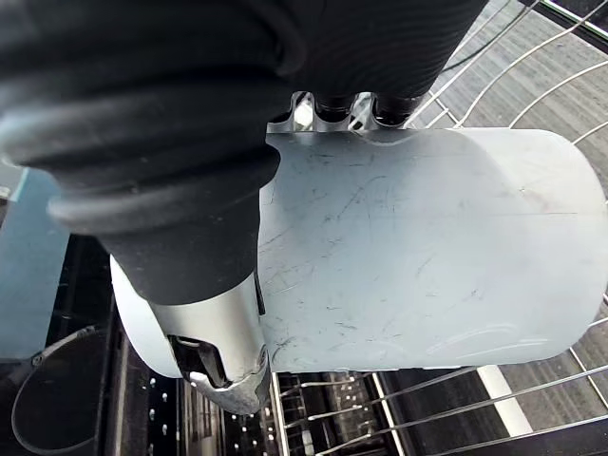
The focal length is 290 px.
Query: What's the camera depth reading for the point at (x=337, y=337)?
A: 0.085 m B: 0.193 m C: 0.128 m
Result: A
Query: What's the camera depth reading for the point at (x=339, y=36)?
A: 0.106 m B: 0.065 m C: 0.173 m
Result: B
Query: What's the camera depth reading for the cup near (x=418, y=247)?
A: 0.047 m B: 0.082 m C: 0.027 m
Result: B
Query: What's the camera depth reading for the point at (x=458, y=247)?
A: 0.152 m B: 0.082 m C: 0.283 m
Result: B
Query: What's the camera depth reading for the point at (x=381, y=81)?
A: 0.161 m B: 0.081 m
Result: B
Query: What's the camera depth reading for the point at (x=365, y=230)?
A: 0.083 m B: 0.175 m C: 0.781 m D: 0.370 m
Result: A
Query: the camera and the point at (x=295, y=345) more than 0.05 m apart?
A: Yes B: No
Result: A
